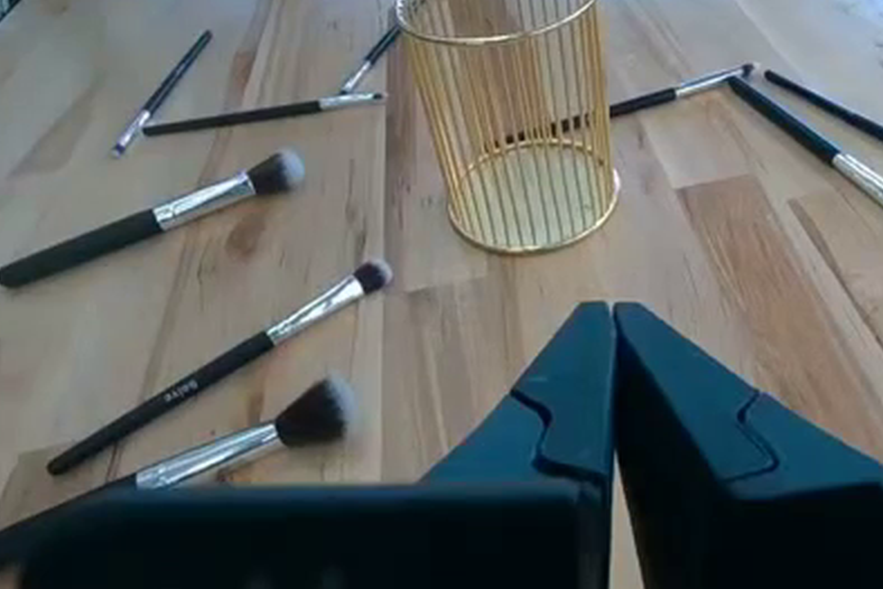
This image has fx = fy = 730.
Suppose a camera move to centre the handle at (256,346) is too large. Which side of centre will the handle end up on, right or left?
right
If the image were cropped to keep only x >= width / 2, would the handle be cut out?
yes
